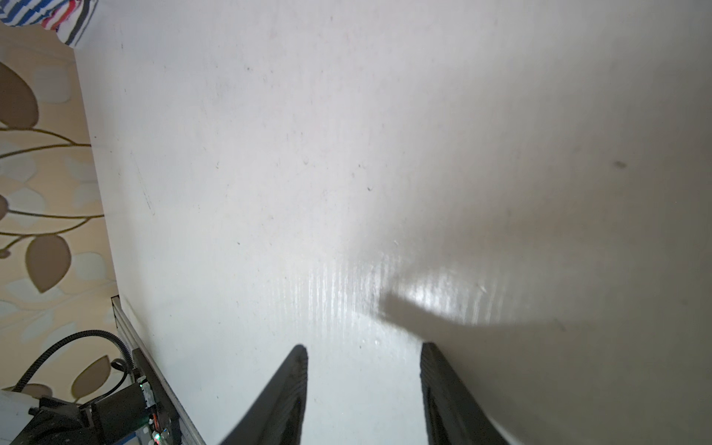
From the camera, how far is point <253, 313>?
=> Close to 17.4 centimeters.
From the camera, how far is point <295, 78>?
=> Close to 11.3 centimeters.
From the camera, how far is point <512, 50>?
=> Close to 6.6 centimeters.
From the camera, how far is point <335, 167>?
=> Close to 10.7 centimeters.
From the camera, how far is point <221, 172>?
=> Close to 17.1 centimeters.
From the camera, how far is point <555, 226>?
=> Close to 6.8 centimeters.
